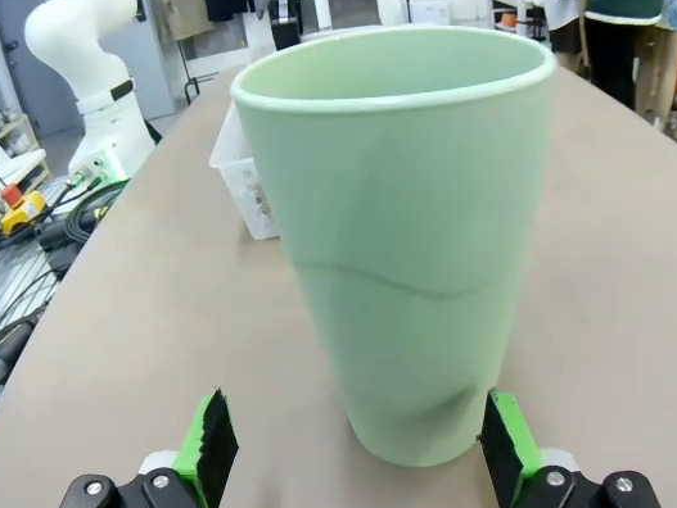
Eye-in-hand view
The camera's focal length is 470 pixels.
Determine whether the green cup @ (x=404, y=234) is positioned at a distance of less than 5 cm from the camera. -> no
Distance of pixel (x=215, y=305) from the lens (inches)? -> around 11.6 in
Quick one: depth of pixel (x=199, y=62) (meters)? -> around 3.723 m
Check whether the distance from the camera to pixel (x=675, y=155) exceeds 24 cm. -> yes
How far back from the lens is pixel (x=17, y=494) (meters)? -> around 0.189 m
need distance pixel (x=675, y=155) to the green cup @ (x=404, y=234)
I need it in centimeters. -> around 41.7 cm
